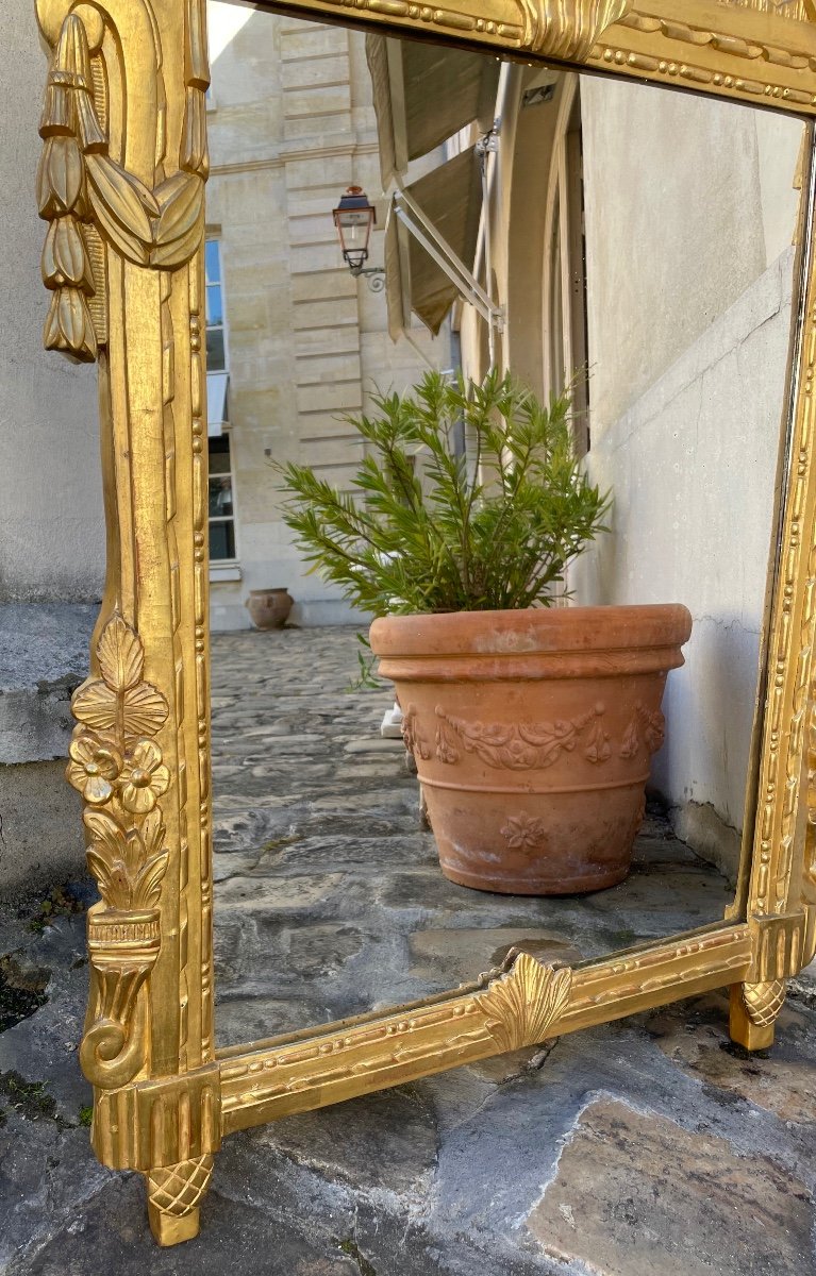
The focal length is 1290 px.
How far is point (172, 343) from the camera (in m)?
0.985
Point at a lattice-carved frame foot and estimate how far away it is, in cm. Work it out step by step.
Location: (177, 1198)
Edge pixels: (161, 1244), (197, 1156)
Apparent size = √((197 - 161)² + (1244 - 1156)²) = 95 px
Real size ≈ 7.5 cm
Distance from the camera = focal length × real size / apparent size = 1290 × 7.5 / 95 = 101.8 cm
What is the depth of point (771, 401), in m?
1.276
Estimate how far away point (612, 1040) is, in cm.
127.3
